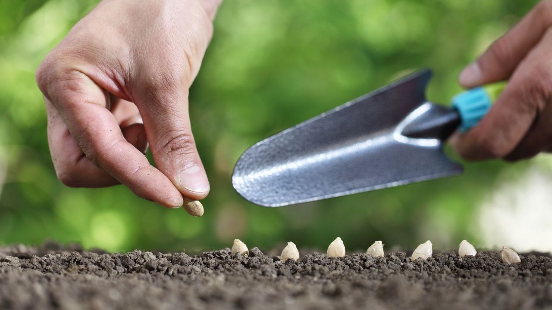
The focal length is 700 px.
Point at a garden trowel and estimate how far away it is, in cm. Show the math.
Location: (362, 145)
Endpoints: (234, 187), (503, 85)
Size in the image = √((503 − 234)² + (187 − 85)²) = 288 px
True size ≈ 19.0 cm
Distance = focal length × true size / size in the image = 700 × 19.0 / 288 = 46.2 cm
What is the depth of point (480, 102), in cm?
50.9
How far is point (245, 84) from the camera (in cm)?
69.4
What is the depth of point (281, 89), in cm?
68.0
